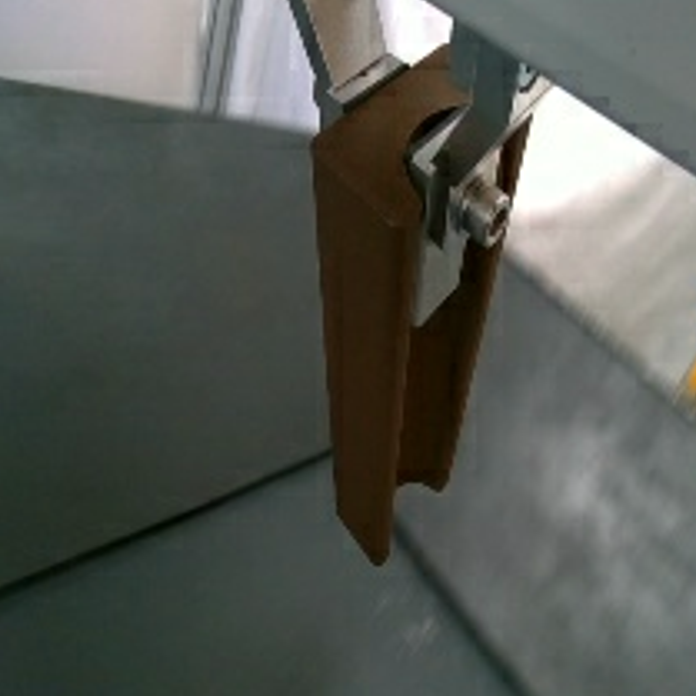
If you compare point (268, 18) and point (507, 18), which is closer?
point (507, 18)

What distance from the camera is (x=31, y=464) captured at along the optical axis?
0.285 m

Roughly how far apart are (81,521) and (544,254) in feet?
1.425

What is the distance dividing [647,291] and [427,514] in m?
0.263

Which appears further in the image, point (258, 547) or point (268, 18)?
point (268, 18)

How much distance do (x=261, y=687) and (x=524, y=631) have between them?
0.184 metres

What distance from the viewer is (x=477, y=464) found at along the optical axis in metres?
0.407

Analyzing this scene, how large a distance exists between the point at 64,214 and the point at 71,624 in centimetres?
17.4

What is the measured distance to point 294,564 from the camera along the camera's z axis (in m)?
0.359

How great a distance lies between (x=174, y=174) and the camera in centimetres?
35.8

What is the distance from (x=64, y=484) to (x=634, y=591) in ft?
1.207

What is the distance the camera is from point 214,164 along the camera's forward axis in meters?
0.380

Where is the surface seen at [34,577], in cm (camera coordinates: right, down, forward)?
(-17.2, 9.5, 28.5)

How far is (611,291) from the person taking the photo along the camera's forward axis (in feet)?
1.594

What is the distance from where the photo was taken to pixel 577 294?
1.645 ft

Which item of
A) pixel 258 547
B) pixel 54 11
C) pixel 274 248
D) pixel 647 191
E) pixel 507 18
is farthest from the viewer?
pixel 54 11

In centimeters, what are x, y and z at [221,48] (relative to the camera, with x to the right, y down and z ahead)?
(-20.3, -36.1, 84.6)

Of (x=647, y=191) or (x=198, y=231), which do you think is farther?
(x=647, y=191)

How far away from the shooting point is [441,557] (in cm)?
38.9

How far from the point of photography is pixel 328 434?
437mm

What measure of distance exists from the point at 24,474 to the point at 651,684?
39.1 centimetres

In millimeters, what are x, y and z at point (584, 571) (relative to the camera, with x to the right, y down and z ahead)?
(167, 119, 361)

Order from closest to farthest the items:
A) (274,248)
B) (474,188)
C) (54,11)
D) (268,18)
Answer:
1. (474,188)
2. (274,248)
3. (54,11)
4. (268,18)
